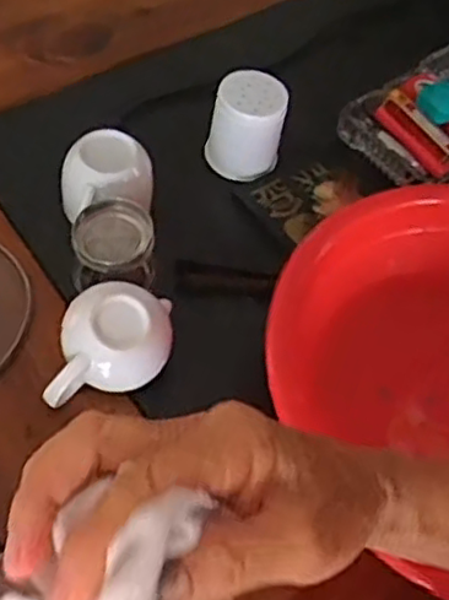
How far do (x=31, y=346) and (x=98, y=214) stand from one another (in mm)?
111

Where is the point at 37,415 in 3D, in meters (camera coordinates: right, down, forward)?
(-0.131, 0.079, 0.562)

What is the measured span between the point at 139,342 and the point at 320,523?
0.304m

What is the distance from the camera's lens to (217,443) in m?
0.269

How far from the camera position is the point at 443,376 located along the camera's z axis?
2.069 ft

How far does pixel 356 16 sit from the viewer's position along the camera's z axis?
2.803 feet

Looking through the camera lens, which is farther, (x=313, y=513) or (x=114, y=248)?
(x=114, y=248)

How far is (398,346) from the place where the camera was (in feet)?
2.062

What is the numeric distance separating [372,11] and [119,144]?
1.291ft

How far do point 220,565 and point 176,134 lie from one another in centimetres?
52.9

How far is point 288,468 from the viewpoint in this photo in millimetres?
279

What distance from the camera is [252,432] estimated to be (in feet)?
0.909

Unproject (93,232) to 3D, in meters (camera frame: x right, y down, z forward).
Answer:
(-0.099, -0.051, 0.598)

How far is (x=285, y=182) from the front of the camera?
0.714 m

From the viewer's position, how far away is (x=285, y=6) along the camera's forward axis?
820 millimetres

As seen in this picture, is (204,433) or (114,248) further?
(114,248)

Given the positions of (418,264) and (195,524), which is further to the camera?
(418,264)

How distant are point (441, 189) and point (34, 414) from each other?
1.122 ft

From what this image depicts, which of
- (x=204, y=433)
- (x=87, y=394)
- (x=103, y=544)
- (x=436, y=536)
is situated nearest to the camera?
(x=103, y=544)

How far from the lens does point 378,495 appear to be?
304mm

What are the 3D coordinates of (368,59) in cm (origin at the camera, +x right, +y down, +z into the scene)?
(15.7, -26.1, 84.2)

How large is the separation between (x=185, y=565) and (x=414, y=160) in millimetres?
537

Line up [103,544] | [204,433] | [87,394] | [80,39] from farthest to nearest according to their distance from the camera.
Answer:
[80,39] > [87,394] > [204,433] > [103,544]
